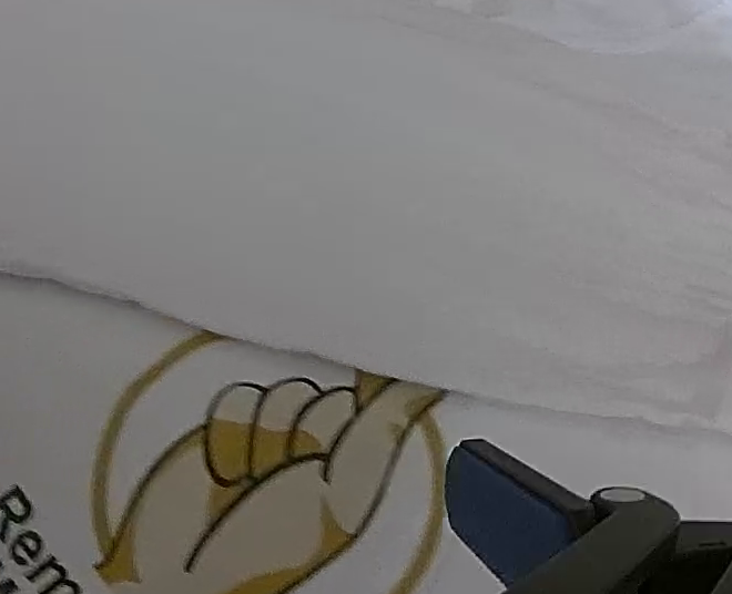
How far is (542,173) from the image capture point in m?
0.216

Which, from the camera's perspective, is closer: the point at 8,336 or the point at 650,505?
the point at 650,505

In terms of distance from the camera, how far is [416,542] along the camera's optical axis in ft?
0.576

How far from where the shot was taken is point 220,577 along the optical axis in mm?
170

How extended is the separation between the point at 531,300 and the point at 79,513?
11.7cm

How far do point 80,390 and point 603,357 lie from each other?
125mm

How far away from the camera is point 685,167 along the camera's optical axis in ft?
0.728

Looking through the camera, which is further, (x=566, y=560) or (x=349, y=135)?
(x=349, y=135)

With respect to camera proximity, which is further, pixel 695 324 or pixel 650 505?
pixel 695 324

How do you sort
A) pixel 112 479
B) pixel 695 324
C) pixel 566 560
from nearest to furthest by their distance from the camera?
pixel 566 560 < pixel 112 479 < pixel 695 324

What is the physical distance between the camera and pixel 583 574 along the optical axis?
0.258 feet

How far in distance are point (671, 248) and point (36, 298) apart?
0.541 feet

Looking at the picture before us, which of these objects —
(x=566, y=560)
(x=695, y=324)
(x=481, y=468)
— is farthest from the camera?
(x=695, y=324)

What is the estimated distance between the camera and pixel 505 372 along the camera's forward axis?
0.631 feet

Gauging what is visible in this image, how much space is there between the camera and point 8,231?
0.656 feet

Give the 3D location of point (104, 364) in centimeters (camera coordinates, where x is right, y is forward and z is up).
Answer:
(-6.1, 18.7, -1.6)

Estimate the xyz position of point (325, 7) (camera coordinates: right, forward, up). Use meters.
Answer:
(-0.010, 0.237, 0.086)

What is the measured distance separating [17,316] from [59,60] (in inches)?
3.28

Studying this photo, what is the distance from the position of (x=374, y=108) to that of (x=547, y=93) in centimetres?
5.1

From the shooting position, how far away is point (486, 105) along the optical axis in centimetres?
22.4

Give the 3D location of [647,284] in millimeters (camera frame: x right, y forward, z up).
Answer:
(73, 206, 3)

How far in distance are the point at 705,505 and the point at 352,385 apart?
0.092 metres

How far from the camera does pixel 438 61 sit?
23.0cm
